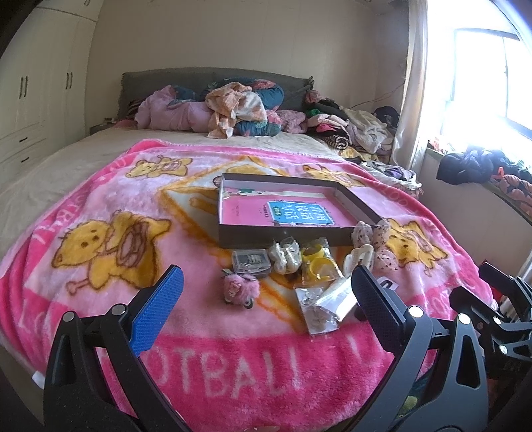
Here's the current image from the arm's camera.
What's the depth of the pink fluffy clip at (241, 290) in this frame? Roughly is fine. Estimated at 8in.
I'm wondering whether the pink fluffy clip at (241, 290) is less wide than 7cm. Yes
